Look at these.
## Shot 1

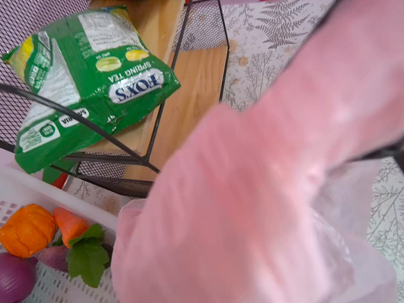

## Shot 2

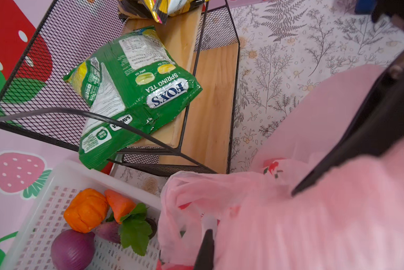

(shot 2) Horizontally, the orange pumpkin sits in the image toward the left.
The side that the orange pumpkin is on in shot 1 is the left.
